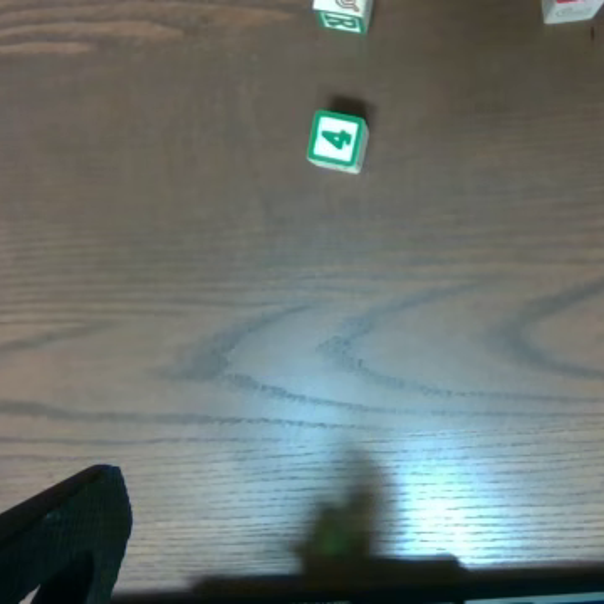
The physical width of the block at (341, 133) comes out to 3.2cm.
